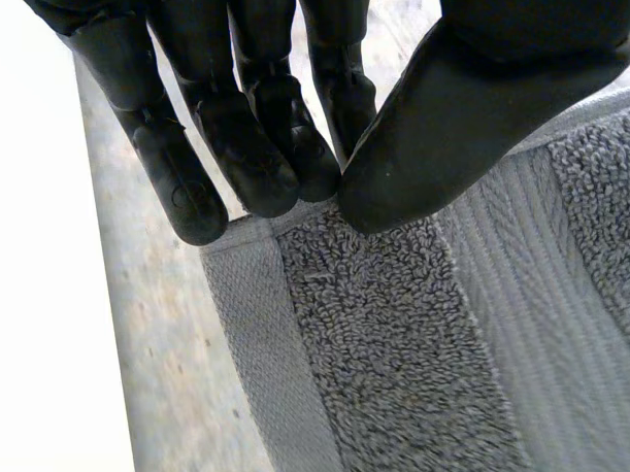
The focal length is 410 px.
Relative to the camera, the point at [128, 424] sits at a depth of 0.47 meters.
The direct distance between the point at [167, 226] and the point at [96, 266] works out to 0.11 meters.
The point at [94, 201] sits 0.60 meters from the camera.
